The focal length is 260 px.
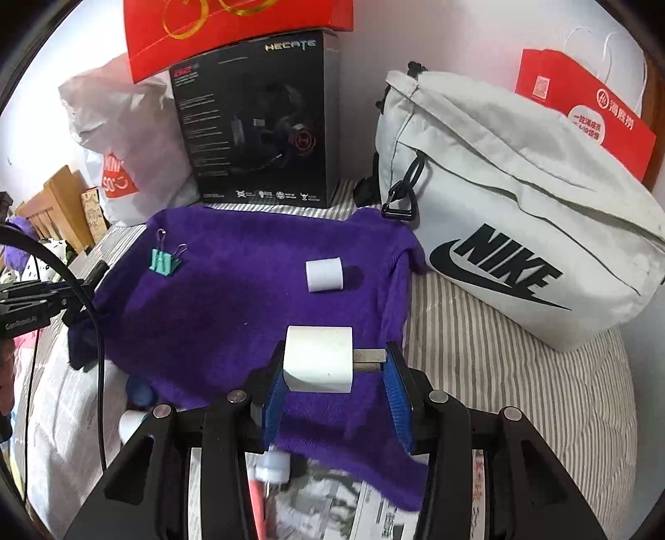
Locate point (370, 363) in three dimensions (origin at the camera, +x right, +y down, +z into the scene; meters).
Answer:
(0.014, 0.036, 0.110)

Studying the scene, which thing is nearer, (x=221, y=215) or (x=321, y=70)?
(x=321, y=70)

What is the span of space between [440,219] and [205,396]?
0.25 meters

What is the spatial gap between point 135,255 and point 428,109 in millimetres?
361

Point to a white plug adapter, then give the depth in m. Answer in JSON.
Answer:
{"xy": [319, 359], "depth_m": 0.099}

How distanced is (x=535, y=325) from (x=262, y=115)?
0.37 m

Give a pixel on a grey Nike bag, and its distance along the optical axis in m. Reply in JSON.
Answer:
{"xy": [520, 208], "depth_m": 0.160}

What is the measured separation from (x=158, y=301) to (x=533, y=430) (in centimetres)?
32.0

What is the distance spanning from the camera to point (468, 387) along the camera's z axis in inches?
7.17

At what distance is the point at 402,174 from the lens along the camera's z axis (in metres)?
0.21

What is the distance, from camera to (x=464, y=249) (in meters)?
0.20

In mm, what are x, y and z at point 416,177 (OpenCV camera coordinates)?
(67, -88, 196)

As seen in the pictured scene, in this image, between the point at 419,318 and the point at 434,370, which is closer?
the point at 434,370

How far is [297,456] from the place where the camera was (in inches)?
6.01

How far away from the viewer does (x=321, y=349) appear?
0.10 meters

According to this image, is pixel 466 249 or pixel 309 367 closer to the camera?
pixel 309 367

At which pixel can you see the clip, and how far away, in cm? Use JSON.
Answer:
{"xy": [165, 260], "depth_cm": 25.4}

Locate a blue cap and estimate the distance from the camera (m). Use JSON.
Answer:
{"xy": [141, 391], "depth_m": 0.144}

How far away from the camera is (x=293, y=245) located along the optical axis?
0.894 ft

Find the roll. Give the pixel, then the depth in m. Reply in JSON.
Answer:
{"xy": [324, 274], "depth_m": 0.225}

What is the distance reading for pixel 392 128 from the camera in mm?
196

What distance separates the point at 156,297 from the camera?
23.8cm
